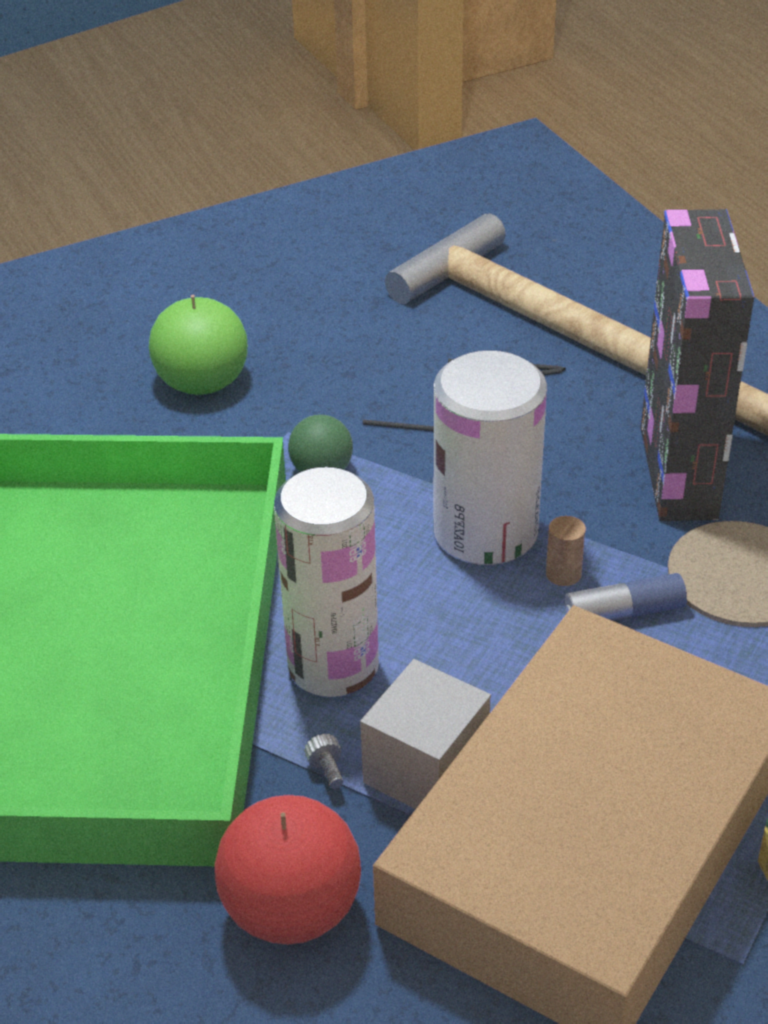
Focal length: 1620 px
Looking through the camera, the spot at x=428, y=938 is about 31.1 inches away.
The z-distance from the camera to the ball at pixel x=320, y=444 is 40.9 inches.
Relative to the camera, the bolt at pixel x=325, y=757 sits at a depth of 34.5 inches.
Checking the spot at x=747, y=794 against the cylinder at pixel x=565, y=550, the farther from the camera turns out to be the cylinder at pixel x=565, y=550.
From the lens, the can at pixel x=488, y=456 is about 37.1 inches away.
